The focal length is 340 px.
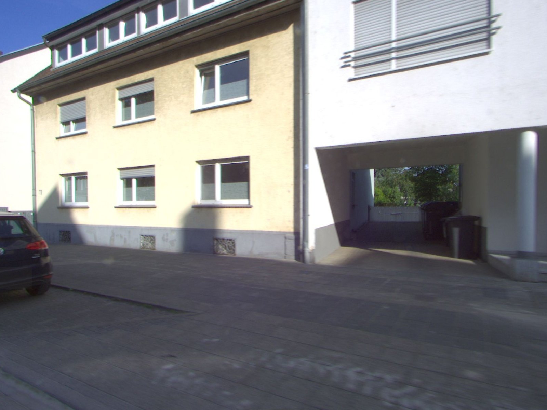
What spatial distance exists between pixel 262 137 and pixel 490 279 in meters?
5.90

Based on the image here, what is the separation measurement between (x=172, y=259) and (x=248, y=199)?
2557 millimetres

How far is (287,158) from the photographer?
851 cm

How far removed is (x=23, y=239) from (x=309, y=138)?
576cm

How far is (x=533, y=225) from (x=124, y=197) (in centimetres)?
1184

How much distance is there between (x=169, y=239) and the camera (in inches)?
419

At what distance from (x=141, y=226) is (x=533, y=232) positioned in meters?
10.5

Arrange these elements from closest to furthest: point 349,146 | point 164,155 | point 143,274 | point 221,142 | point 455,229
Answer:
point 143,274
point 349,146
point 455,229
point 221,142
point 164,155

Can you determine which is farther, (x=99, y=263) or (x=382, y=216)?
(x=382, y=216)

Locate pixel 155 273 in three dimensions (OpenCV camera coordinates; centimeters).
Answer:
(-251, 141, 716)

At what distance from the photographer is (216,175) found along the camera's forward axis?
9848 millimetres

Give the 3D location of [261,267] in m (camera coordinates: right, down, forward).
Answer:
(-0.26, 1.34, 7.52)

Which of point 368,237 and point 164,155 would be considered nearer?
point 164,155

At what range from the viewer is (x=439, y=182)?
21.9 m

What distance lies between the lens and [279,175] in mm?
8643

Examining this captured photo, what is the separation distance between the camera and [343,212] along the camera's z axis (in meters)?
11.6

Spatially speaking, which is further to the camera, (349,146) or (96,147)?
(96,147)

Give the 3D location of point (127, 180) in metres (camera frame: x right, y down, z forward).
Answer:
(-5.69, -0.93, 13.16)

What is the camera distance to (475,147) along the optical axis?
9.38 metres

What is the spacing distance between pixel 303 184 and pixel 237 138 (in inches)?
97.8

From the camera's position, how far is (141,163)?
11.3m

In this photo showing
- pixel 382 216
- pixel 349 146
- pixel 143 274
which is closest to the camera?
pixel 143 274

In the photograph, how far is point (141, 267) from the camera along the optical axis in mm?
7845
